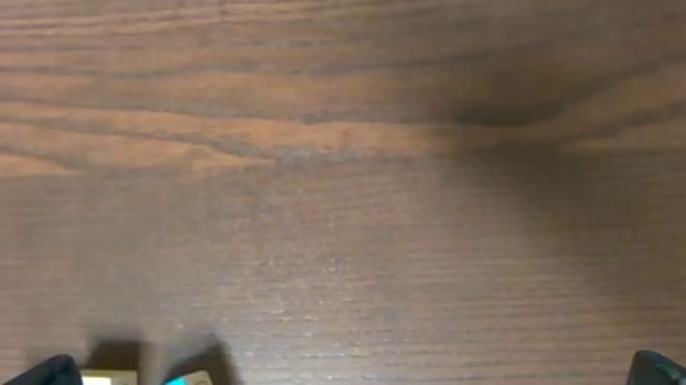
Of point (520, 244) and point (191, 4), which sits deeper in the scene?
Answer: point (191, 4)
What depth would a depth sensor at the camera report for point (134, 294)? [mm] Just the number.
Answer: 293
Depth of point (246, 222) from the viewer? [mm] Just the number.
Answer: 293
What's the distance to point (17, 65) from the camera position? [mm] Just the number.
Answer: 326
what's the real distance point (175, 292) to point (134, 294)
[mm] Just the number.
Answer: 21
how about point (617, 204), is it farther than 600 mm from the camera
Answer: no
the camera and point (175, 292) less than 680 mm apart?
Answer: yes
